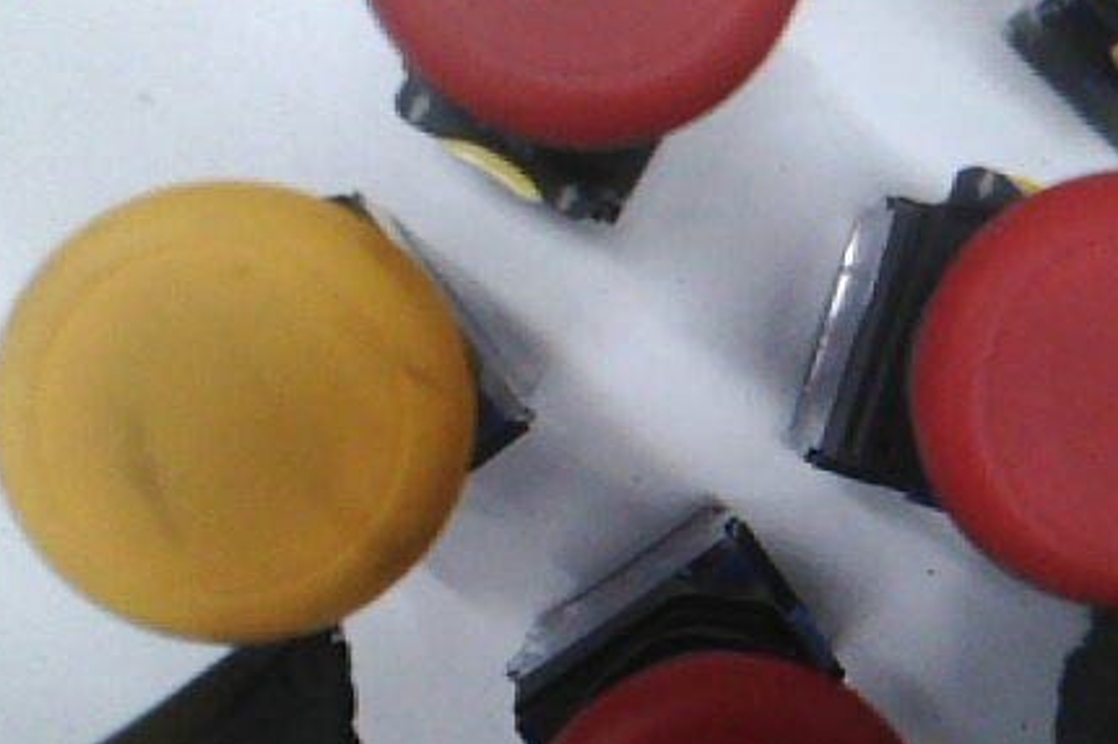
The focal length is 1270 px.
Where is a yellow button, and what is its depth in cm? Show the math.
Position in the image: (235, 391)
Opposite edges: (176, 633), (287, 192)
Size in pixels = √((287 - 176)² + (633 - 192)²) = 455 px
True size ≈ 3.7 cm
Depth = focal length × true size / size in pixels = 1270 × 3.7 / 455 = 10.3 cm
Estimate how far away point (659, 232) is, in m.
0.18
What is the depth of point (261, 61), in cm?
17.2
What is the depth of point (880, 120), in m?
0.18
